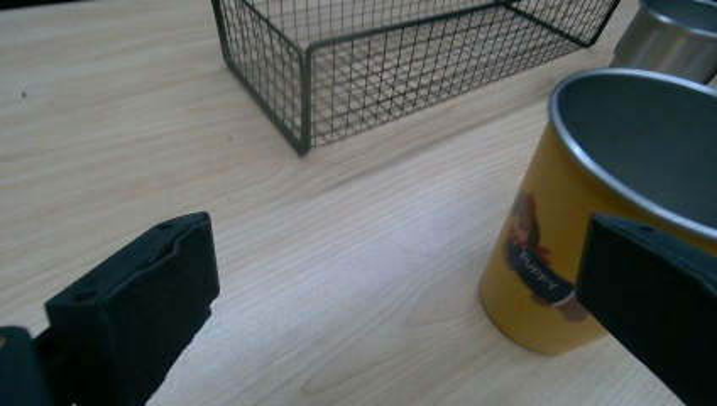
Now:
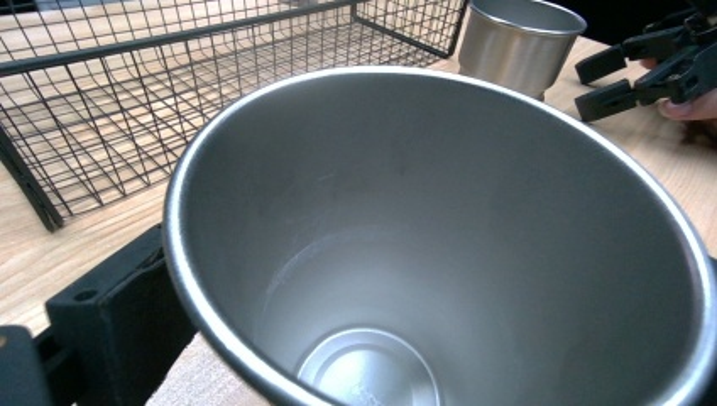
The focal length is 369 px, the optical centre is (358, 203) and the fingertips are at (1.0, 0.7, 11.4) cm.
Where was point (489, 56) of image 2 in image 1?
[648, 52]
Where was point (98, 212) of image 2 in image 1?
[328, 146]
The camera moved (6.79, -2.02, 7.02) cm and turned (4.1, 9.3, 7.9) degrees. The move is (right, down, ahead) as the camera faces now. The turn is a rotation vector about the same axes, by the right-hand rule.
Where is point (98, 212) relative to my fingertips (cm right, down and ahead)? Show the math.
Same point in image 1: (328, 146)
Lens distortion: small
With the camera's turn undone = (328, 146) rotated by (-4.1, -9.3, -7.9) degrees = (261, 180)
Disparity in x = 261 − 98 = 163 px
Pixels from centre = 261 − 358 = -97 px
Depth = (focal length × move right − pixels from centre × move ahead) ÷ disparity = (369 × 6.79 − (-97) × 7.02) ÷ 163 = (2505.51 − (-680.94)) ÷ 163 = 3186.45 ÷ 163 = 19.5 cm
Right of the camera ≈ -13.9 cm
Down from the camera ≈ 0.5 cm
Offset = (right, down, depth) − fingertips = (-13.9, 0.5, 19.5) − (1.0, 0.7, 11.4) = (-14.9, -0.2, 8.1) cm
Between the fingers? no
